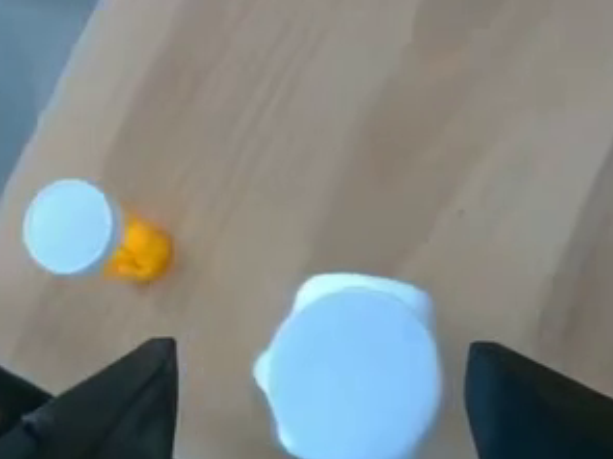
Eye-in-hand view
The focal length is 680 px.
<question>Is it the surface at <522, 453> or the upright white bottle @ <352, 372> that's farther from the camera?</question>
<answer>upright white bottle @ <352, 372></answer>
<question>Which is farther away in this picture, the surface at <129, 376> or the surface at <59, 347>?</question>
<answer>surface at <59, 347></answer>
<question>Where along the depth axis is the surface at <360, 69>, counting from the camera? Report lengths in metres. Just the number.</question>
<answer>0.246</answer>
